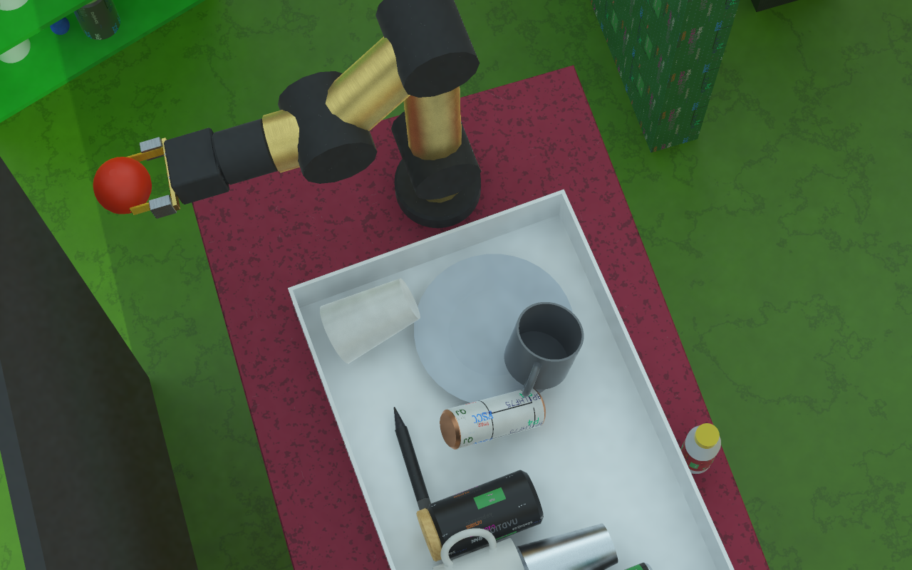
How much distance separates the camera from the jar at (483, 510)? Use a full sentence.
Answer:
In this image, the depth of the jar at (483, 510) is roughly 1.94 m.
The cup at (571, 551): less than 0.85 m from camera?
Answer:
nope
What's the 3D distance the cup at (571, 551) to the spot at (610, 528)? Use a full sentence.
Answer:
distance from the cup at (571, 551) to the spot at (610, 528) is roughly 0.10 m
Range to the mug at (543, 346)? Use a full sentence.
Answer:
Seen from the camera, the mug at (543, 346) lies at a depth of 2.07 m.
Compared with the spot at (360, 457), is the spot at (655, 259) closer to the camera?
Answer:
nope
What's the range from the camera to the spot at (608, 363)? Use a full sentence.
Answer:
From the lens, the spot at (608, 363) is about 2.09 m away.
How far are the jar at (483, 510) and the spot at (877, 166) from each other? Use a full sentence.
Answer:
A straight line from the jar at (483, 510) to the spot at (877, 166) would be 1.48 m long.
